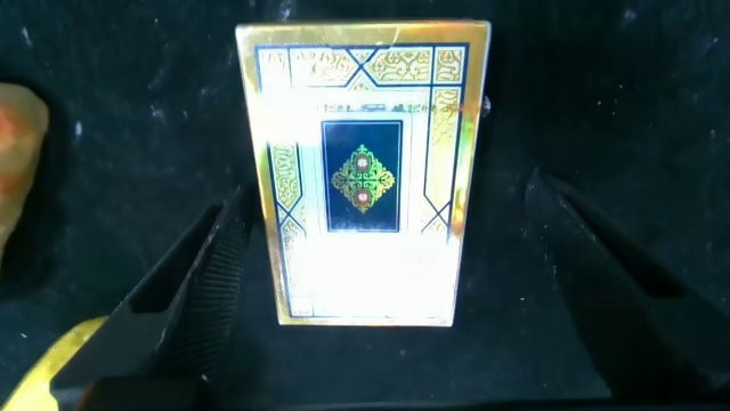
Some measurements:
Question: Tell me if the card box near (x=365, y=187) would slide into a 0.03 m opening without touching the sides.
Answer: No.

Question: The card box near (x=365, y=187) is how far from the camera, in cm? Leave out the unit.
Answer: 10.5

